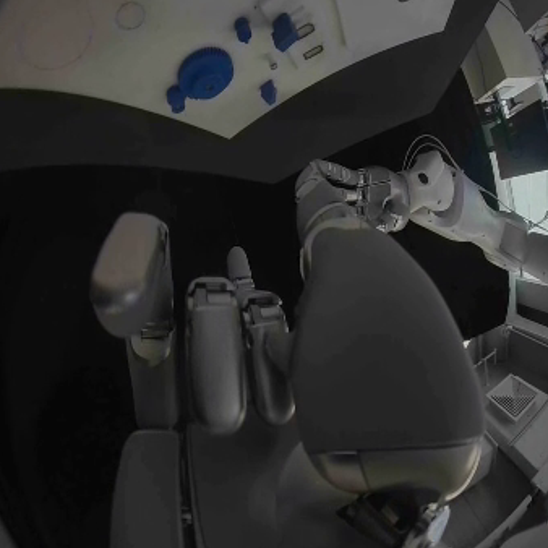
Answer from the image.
**Question:** In this picture, how far from the camera is the blue gear @ (206, 70)?
a: 9 cm
b: 18 cm
**Answer:** b: 18 cm

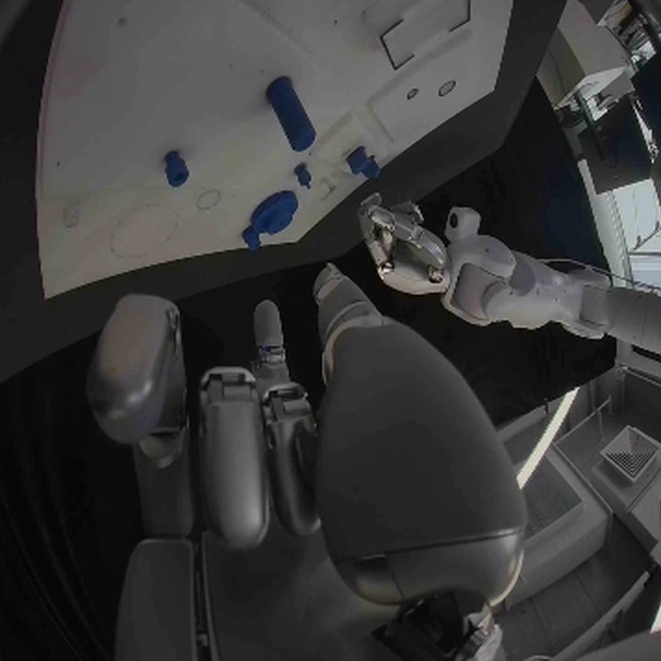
**Question:** In this picture, how far from the camera is the spot at pixel (410, 145)?
a: 32 cm
b: 70 cm
**Answer:** a: 32 cm

